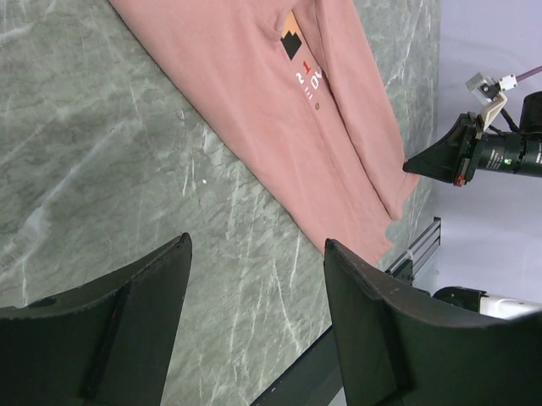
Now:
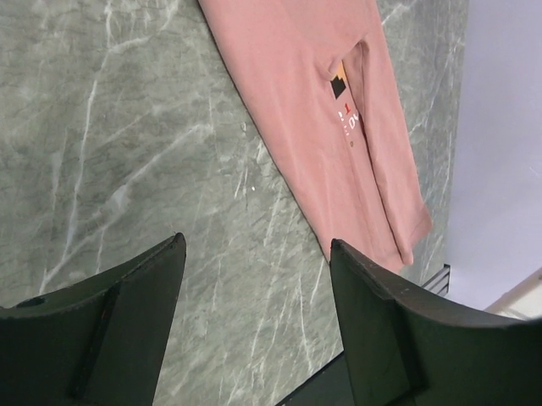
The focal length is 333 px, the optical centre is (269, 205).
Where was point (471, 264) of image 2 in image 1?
[461, 214]
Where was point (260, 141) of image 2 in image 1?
[205, 127]
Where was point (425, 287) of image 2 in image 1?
[415, 246]
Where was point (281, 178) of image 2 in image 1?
[237, 163]
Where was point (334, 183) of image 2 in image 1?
[301, 157]
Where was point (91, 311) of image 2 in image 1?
on the gripper
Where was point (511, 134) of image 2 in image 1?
[497, 74]
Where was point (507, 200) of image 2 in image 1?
hidden
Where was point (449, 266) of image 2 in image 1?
[439, 219]
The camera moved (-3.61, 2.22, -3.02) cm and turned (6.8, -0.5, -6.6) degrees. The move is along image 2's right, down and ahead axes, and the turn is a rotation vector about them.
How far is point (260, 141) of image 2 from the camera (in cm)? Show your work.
Same point in image 1: (205, 127)
Lens distortion: small
Corrected for the turn = (205, 127) rotated by (-6.8, 0.5, 6.6) degrees = (216, 161)
Shift in x = 216 - 260 = -44 px
Pixels from centre = 216 - 269 = -53 px
Depth = (focal length * move right - pixels from centre * move ahead) / shift = (333 * (-3.61) - (-53) * (-3.02)) / (-44) = (-1202.13 - 160.06) / (-44) = -1362.19 / (-44) = 31.0 cm
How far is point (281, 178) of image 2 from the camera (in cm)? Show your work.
Same point in image 1: (237, 163)
Lens distortion: small
Corrected for the turn = (237, 163) rotated by (-6.8, 0.5, 6.6) degrees = (243, 199)
Shift in x = 243 - 281 = -38 px
Pixels from centre = 243 - 269 = -26 px
Depth = (focal length * move right - pixels from centre * move ahead) / shift = (333 * (-3.61) - (-26) * (-3.02)) / (-38) = (-1202.13 - 78.52) / (-38) = -1280.65 / (-38) = 33.7 cm
